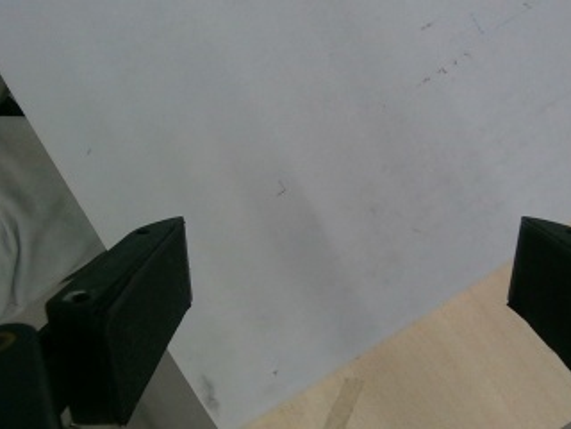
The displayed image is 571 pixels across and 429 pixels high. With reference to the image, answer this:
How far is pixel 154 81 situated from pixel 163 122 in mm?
24

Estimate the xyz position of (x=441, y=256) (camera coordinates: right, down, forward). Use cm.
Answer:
(9.1, 2.4, 21.9)

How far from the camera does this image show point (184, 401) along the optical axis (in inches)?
9.74

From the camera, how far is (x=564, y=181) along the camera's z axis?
0.713ft

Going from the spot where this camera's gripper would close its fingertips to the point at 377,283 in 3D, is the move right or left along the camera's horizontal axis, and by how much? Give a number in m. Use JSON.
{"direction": "right", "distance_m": 0.036}

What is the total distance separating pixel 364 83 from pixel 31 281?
1.110ft

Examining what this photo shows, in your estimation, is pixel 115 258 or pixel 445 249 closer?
pixel 115 258

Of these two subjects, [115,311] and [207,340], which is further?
[207,340]

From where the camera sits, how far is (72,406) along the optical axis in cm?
6.8

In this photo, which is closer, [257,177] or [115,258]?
[115,258]

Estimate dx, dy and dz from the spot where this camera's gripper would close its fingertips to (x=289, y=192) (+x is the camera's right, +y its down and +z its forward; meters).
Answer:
(-0.014, -0.019, 0.109)

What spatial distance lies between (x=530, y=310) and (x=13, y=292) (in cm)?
40.9

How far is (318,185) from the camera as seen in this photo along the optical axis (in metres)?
0.220

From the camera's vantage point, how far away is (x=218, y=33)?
222mm

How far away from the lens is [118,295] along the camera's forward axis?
0.223ft

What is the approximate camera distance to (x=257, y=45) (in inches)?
8.72

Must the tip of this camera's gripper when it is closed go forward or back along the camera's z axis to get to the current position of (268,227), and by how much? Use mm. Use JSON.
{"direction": "forward", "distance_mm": 109}

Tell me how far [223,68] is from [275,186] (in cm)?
7.3

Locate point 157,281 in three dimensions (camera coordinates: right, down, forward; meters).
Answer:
(-0.026, 0.014, 0.082)

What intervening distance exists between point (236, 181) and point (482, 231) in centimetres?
14.5

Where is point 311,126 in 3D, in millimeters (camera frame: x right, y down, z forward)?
(15, -50, 221)

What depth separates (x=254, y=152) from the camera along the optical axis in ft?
0.725

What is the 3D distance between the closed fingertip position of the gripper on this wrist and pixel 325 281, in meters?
0.113

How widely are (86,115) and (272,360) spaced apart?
17.2 centimetres

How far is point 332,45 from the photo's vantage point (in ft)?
0.724
